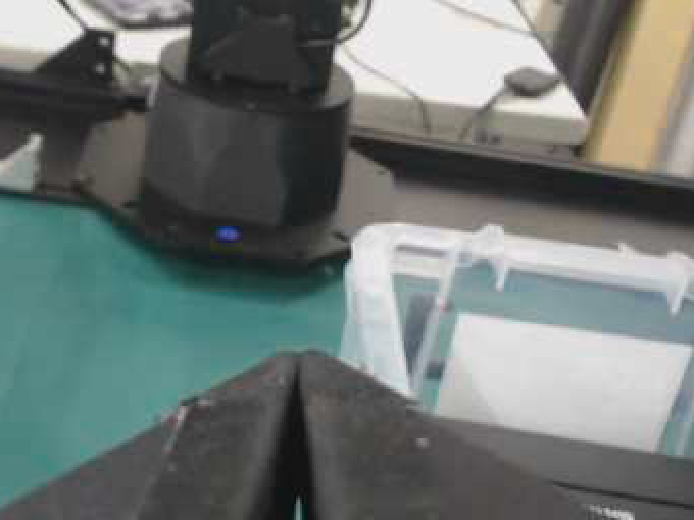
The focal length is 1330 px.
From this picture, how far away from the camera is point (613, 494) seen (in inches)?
18.64

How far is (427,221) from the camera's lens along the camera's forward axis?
91.8 centimetres

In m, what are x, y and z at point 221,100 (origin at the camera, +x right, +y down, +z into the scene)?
(-0.074, -0.093, 0.784)

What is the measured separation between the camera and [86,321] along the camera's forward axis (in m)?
0.722

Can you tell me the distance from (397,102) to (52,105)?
31.7 centimetres

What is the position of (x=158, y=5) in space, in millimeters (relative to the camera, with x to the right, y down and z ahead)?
(-171, -231, 1212)

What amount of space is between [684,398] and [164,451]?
479 millimetres

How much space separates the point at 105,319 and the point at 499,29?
0.764m

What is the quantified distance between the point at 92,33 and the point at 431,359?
502 millimetres

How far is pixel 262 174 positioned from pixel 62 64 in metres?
0.246

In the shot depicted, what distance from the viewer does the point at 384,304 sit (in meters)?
0.494

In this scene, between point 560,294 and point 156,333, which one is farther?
point 156,333

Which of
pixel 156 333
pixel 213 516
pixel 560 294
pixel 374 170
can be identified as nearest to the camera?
pixel 213 516

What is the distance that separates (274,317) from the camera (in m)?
0.767

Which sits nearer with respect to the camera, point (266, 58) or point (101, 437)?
point (101, 437)

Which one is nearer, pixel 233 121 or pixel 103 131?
pixel 233 121

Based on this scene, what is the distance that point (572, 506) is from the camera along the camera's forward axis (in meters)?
0.103

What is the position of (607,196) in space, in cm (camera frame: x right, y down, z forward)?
(19.7, -4.7, 101.6)

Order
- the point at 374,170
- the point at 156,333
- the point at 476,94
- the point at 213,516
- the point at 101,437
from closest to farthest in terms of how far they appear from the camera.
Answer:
the point at 213,516 < the point at 101,437 < the point at 156,333 < the point at 374,170 < the point at 476,94

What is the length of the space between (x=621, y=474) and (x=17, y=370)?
0.324 m

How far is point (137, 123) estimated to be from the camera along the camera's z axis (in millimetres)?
934

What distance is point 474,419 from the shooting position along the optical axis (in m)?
0.562

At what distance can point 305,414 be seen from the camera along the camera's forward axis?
0.134 metres
